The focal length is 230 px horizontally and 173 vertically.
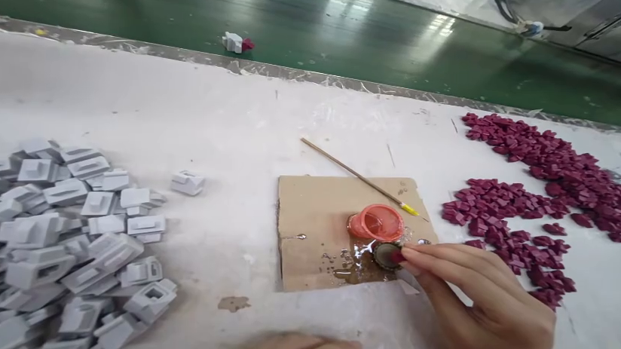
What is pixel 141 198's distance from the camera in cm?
15.6

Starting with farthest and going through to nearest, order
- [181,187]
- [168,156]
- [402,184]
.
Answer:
1. [402,184]
2. [168,156]
3. [181,187]

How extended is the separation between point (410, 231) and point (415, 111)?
0.732 ft

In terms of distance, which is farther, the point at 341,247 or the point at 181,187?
the point at 341,247

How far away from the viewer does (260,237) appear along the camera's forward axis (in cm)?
18.5

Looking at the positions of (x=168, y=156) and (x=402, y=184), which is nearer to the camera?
(x=168, y=156)

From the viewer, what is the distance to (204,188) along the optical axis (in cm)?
19.1

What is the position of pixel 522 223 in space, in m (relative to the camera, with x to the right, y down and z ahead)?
(0.252, 0.078, 0.289)

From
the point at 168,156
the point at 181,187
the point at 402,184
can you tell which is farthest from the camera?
the point at 402,184

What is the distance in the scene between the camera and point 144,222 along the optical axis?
148 mm

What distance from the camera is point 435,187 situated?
0.272 meters

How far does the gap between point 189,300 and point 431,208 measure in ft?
0.795

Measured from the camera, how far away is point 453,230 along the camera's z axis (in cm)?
25.1

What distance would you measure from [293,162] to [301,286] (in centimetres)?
13.9

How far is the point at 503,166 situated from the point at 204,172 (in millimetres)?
380

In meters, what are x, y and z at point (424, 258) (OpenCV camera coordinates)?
(0.080, 0.079, 0.169)

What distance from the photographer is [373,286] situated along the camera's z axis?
19.4 centimetres

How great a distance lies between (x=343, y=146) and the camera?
26.4 centimetres

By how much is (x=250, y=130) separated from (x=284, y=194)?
0.095 meters

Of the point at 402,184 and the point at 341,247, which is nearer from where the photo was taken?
the point at 341,247

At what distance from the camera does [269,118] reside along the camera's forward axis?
0.252m

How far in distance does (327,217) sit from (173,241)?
0.407 feet

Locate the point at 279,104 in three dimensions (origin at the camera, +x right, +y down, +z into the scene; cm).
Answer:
(-3.6, -10.6, 26.7)
